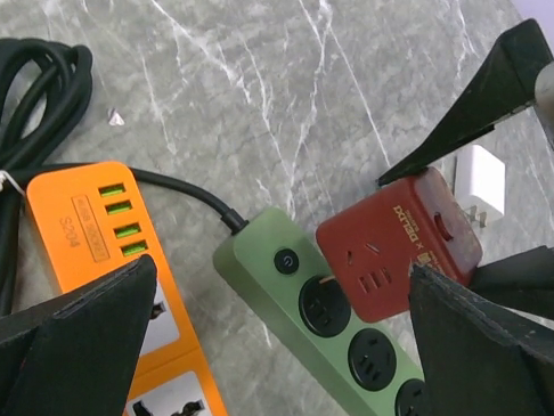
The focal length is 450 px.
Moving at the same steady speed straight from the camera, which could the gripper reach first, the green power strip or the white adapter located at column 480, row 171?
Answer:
the green power strip
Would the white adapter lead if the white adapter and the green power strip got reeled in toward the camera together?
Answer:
no
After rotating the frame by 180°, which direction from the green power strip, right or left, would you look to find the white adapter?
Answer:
left
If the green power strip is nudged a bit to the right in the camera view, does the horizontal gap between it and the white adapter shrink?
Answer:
yes
